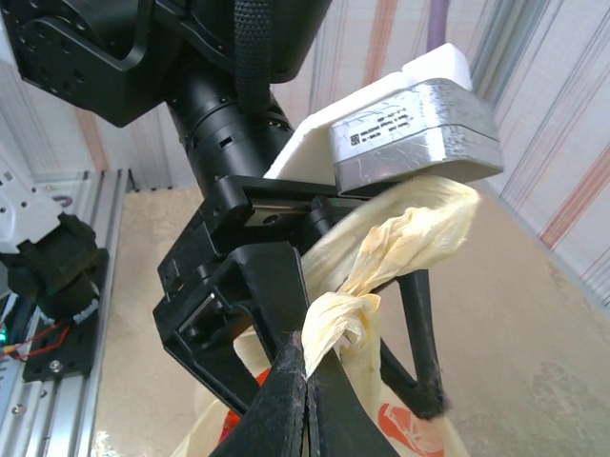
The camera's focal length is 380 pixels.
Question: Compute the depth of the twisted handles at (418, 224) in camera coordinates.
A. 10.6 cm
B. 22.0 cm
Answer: A.

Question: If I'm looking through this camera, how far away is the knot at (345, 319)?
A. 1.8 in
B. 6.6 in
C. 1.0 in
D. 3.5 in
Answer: D.

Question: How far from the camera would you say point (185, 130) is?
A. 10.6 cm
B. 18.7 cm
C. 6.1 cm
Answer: B.

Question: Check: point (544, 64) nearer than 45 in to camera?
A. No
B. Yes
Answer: B.

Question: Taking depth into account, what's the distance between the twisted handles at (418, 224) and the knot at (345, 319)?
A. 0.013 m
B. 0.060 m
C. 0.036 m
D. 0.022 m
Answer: C.

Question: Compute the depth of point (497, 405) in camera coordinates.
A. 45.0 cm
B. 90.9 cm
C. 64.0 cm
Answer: A.

